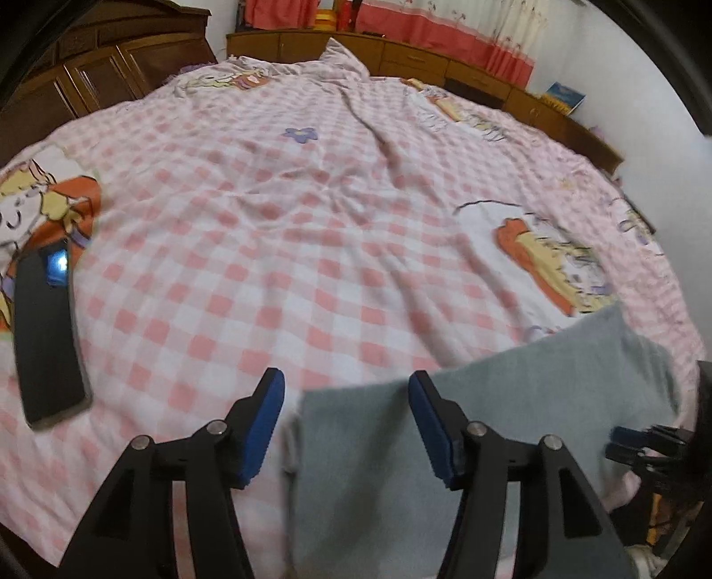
the spot at (228,236) depth value (cm)	23
checkered bedsheet (x, y)	(312,214)
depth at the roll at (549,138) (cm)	no roll in view
